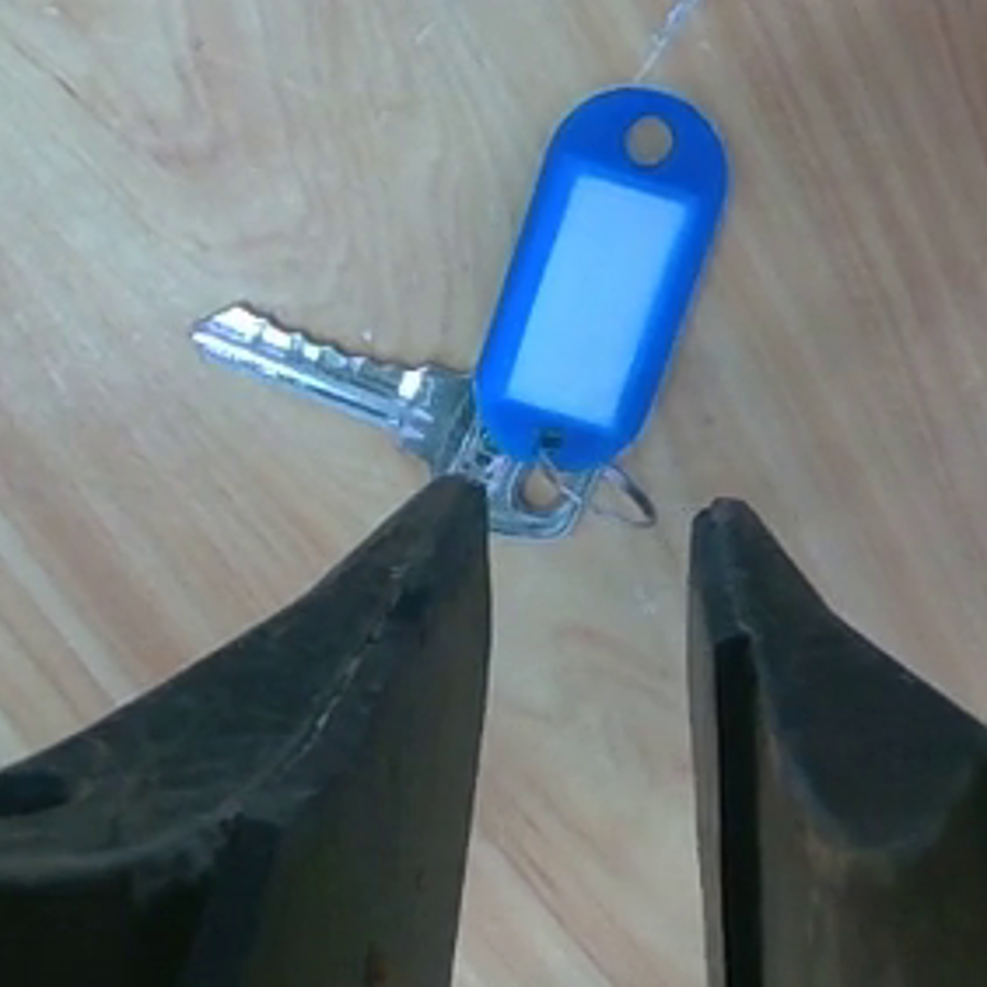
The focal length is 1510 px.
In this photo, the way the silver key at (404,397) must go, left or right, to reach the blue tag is right.
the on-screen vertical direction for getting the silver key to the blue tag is up
